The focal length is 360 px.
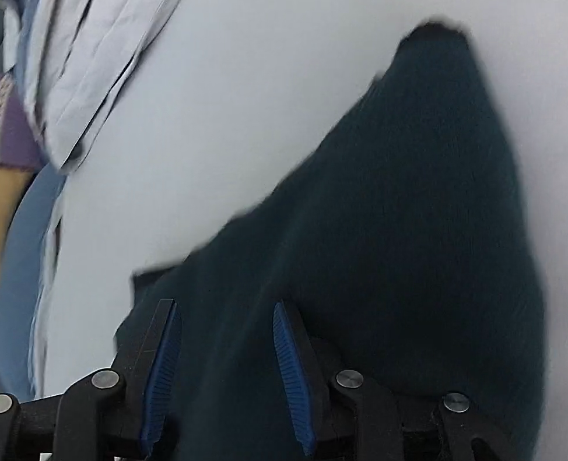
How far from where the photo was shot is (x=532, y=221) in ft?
0.413

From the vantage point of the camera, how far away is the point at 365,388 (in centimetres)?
8.0

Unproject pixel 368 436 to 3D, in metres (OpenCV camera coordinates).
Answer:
(0.019, 0.042, 0.064)

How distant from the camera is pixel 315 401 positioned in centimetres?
7.9

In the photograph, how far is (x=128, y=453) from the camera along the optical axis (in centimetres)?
6.1

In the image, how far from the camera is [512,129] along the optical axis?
0.462 ft

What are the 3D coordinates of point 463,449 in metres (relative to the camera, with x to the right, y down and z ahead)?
(0.040, 0.046, 0.059)

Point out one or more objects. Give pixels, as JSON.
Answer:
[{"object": "garment", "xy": [400, 253]}]

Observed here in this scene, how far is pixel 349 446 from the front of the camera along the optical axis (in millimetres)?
70

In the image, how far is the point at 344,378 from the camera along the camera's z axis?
0.277ft

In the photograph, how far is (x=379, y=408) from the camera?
0.237 ft
